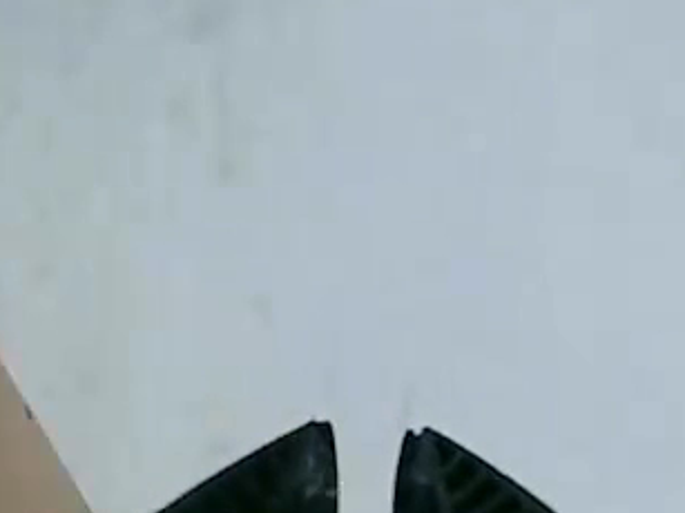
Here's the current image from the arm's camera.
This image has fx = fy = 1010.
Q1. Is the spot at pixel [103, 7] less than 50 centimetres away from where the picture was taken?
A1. yes

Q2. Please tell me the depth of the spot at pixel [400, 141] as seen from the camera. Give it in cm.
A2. Roughly 27.9 centimetres.

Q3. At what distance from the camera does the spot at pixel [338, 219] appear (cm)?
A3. It's about 26.9 centimetres away.

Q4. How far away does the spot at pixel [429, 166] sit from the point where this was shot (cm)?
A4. Its depth is about 28.1 centimetres.

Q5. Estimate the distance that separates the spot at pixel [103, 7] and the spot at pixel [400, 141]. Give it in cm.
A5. ~8.4 centimetres

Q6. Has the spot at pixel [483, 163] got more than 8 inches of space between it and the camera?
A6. yes

